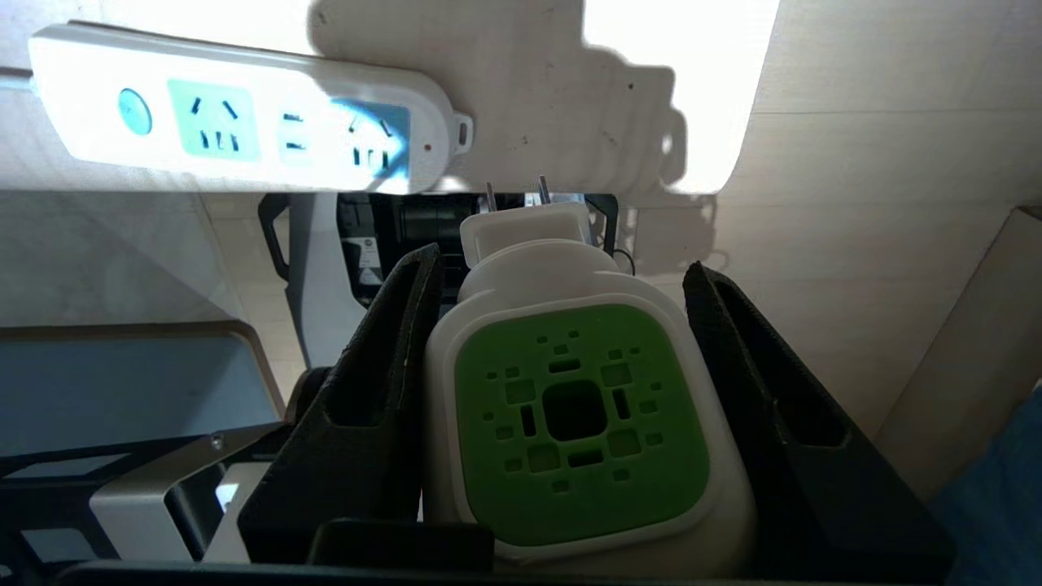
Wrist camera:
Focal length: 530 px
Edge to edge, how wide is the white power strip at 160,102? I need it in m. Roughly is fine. 0.06
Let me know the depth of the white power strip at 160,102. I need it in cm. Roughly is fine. 23
